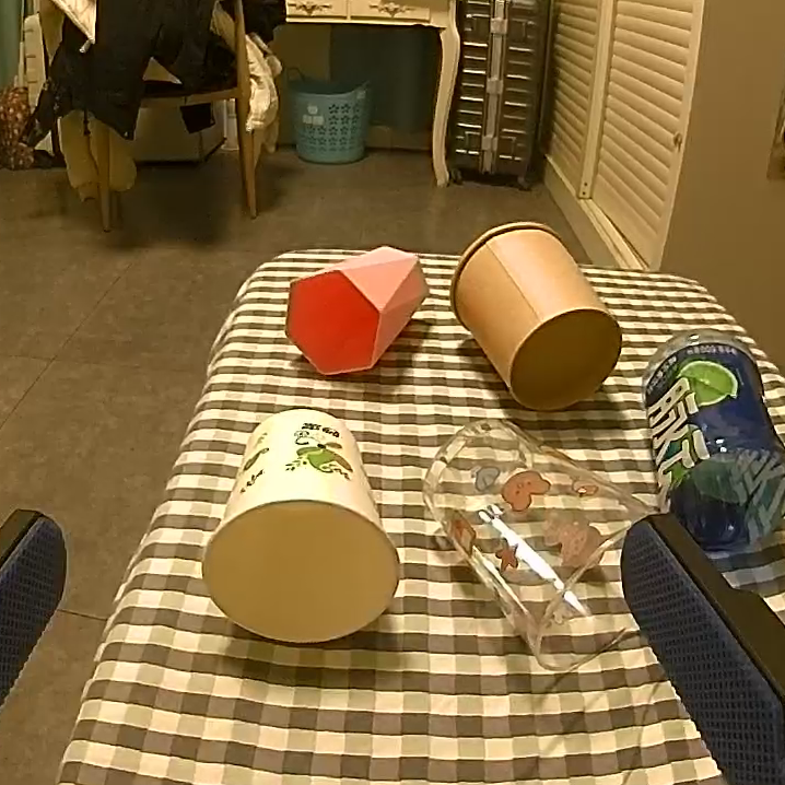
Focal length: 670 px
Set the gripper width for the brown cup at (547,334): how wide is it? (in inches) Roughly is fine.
~3 in
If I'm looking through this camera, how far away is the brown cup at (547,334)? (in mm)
~355 mm
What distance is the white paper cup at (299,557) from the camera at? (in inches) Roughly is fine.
~9 in
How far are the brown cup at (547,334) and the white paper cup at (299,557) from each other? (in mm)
~195 mm
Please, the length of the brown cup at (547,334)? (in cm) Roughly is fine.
~12 cm
